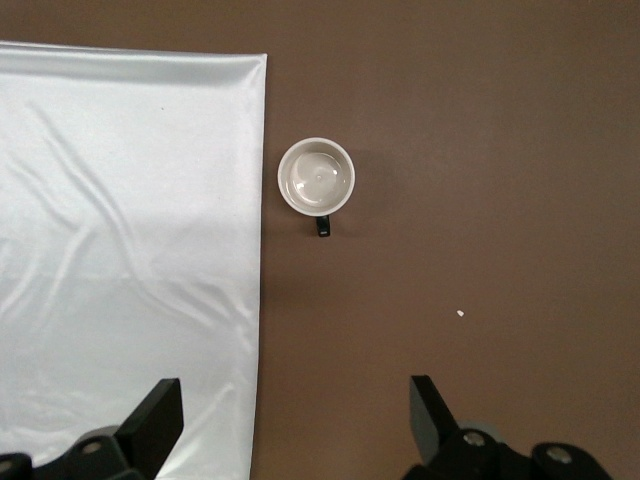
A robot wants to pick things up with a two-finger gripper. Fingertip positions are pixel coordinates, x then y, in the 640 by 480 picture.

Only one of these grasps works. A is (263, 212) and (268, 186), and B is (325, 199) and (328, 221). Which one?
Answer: B

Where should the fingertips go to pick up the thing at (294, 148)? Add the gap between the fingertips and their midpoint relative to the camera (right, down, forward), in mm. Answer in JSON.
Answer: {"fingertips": [[325, 155], [333, 135]], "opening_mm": 28, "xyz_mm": [10, -123, 496]}

